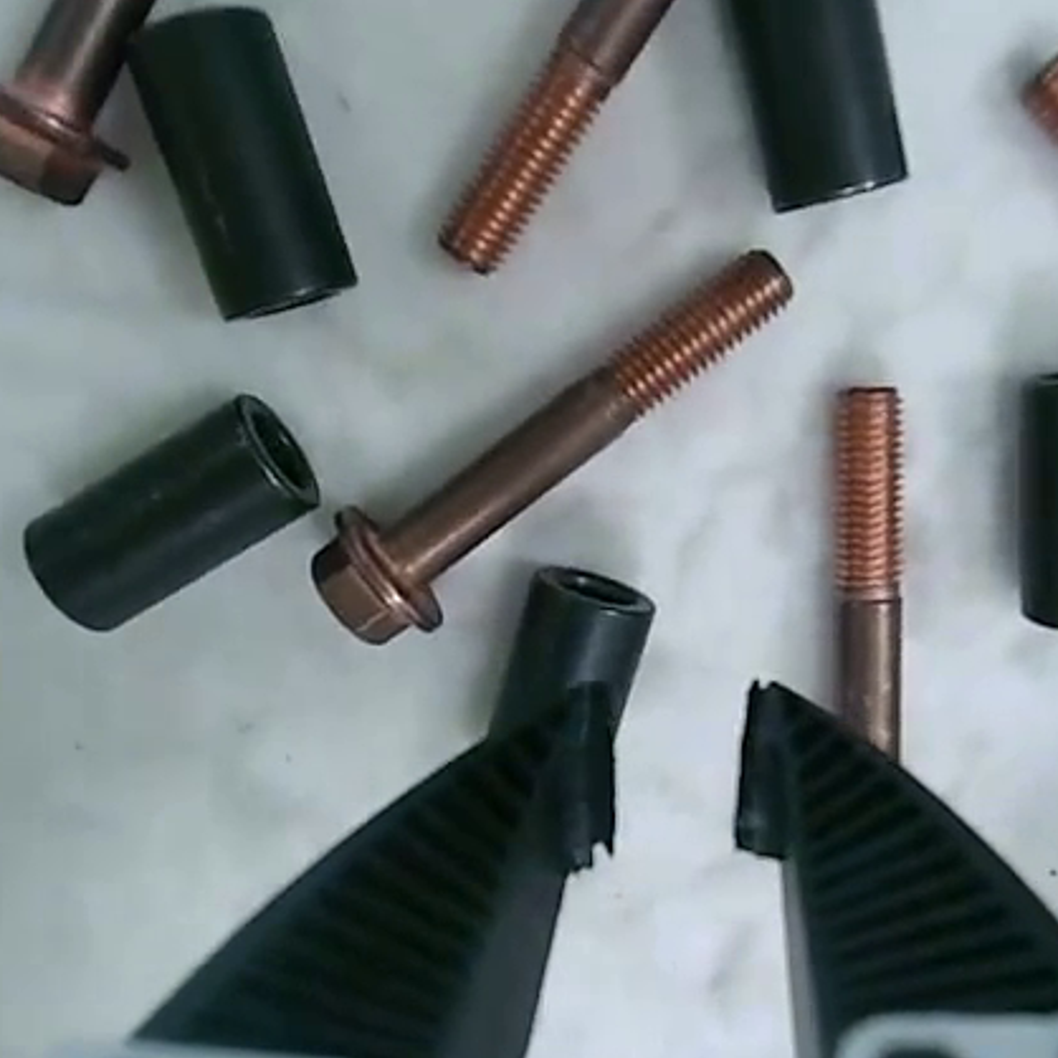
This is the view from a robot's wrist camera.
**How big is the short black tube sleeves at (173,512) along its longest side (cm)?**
4

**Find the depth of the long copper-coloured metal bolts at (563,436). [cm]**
15

